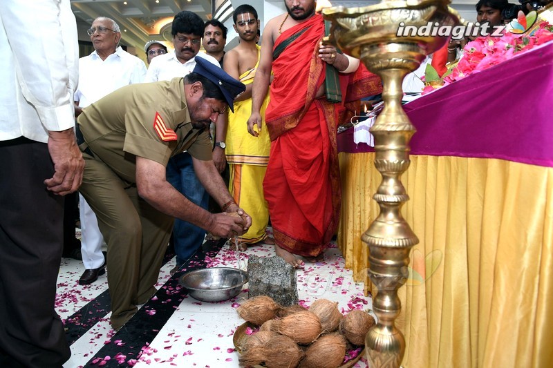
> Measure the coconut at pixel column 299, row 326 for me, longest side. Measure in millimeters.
164 millimeters
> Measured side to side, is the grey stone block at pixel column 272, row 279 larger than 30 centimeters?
nope
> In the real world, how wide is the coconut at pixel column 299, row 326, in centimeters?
10.1 centimeters
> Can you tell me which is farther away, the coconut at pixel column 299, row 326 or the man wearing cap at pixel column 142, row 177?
the man wearing cap
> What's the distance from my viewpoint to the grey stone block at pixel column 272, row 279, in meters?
2.244 meters
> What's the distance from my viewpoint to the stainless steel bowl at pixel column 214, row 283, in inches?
99.0 inches
